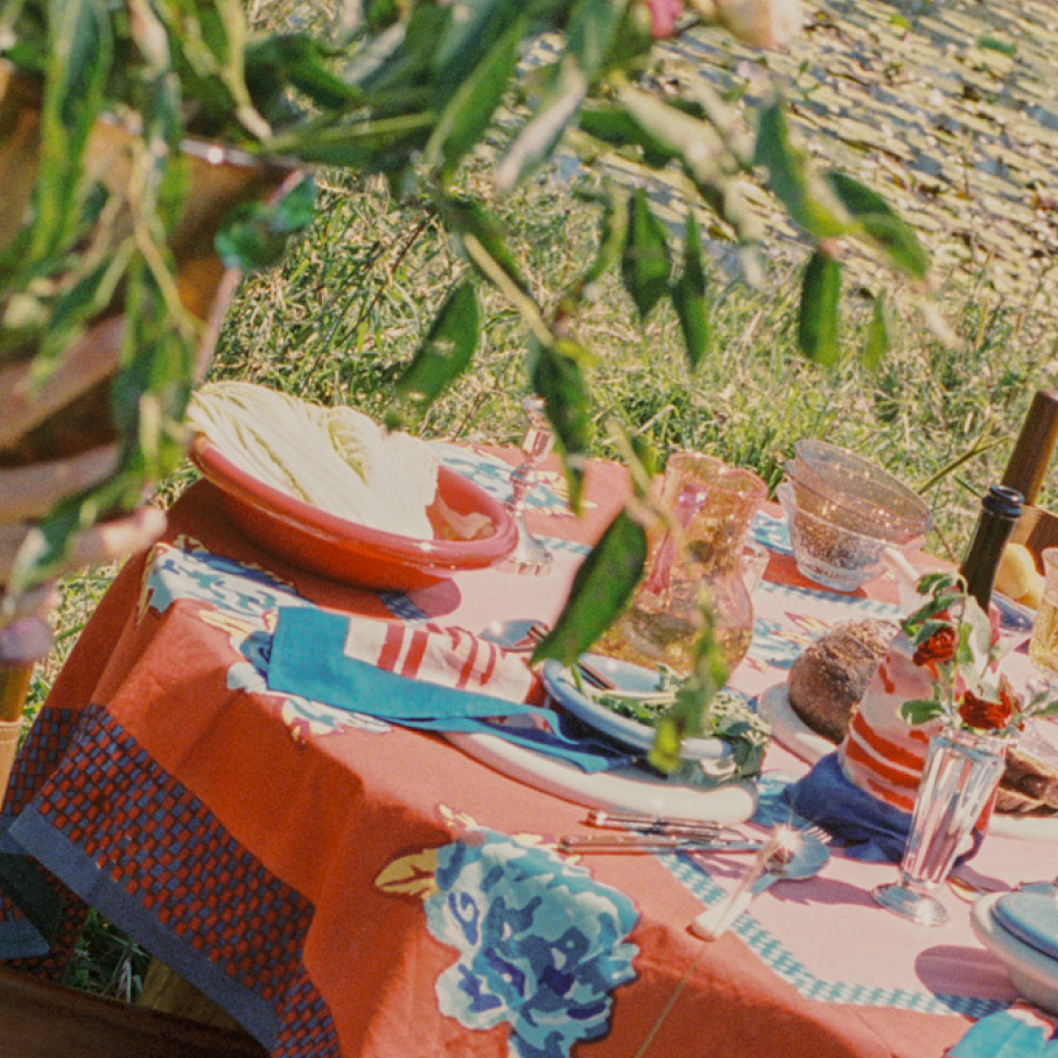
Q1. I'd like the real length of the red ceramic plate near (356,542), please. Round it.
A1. Along its longest axis, the red ceramic plate near (356,542) measures 28 cm.

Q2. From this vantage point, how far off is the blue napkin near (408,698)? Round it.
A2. From where the picture was taken, the blue napkin near (408,698) is about 266 cm away.

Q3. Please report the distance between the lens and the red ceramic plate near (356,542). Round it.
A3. The depth of the red ceramic plate near (356,542) is 279 cm.

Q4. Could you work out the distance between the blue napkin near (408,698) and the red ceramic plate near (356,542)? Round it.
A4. The blue napkin near (408,698) and the red ceramic plate near (356,542) are 20 cm apart.

